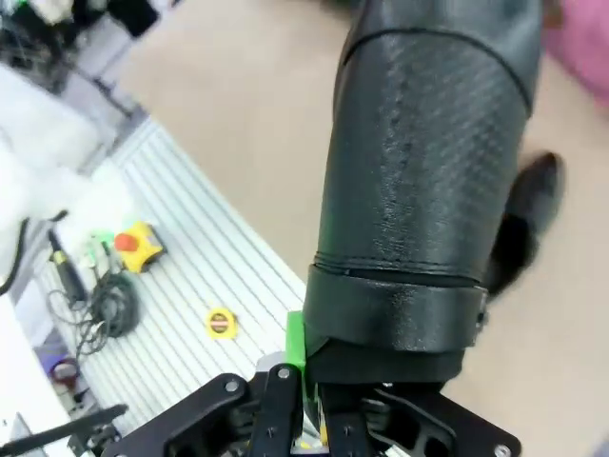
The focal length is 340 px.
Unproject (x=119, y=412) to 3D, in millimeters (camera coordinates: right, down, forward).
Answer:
(-335, 322, 503)

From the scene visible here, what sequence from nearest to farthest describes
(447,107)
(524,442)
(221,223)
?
(447,107), (524,442), (221,223)

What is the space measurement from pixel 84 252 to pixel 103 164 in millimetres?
241

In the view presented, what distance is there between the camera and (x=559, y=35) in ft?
1.463

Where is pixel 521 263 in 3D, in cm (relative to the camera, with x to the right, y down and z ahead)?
(25.7, 3.4, 35.2)

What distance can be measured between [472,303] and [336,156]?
0.201ft

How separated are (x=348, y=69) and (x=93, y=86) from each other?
2.565 meters

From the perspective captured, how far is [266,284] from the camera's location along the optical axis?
0.635 m

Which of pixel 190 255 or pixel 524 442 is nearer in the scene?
pixel 524 442

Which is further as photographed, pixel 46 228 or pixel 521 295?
pixel 46 228

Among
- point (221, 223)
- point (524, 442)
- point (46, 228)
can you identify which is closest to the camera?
point (524, 442)

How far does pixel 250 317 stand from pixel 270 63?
46.4cm

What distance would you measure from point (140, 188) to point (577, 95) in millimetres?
917

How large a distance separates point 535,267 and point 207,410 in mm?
482

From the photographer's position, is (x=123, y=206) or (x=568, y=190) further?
(x=123, y=206)

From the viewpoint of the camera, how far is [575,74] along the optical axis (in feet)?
1.415

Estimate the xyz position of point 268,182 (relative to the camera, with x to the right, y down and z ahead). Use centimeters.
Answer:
(-5.4, -7.9, 51.8)

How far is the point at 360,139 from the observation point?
9.4 cm

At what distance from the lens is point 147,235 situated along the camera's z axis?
0.658 metres

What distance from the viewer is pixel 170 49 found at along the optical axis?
0.615 m

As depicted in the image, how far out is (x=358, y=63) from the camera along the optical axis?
0.303 feet

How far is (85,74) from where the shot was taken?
193.4 centimetres

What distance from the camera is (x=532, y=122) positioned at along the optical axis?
1.451ft
